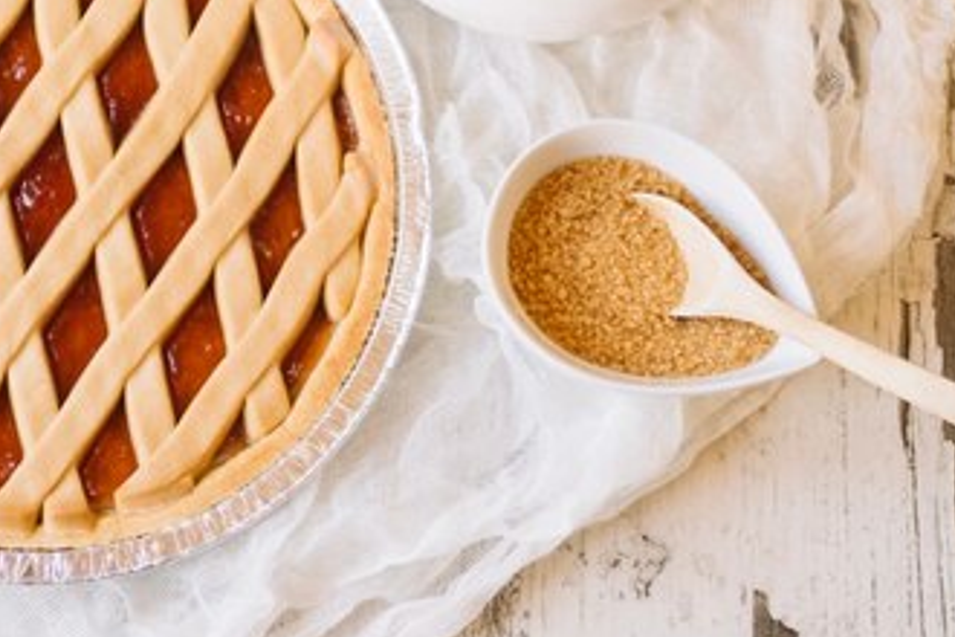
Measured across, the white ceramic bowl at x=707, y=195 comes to eight centimetres.
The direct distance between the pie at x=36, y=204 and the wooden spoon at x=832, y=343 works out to twenty-four centimetres.
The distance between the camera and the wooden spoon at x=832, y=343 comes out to eighty-nine centimetres.
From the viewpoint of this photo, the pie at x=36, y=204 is ninety centimetres away.
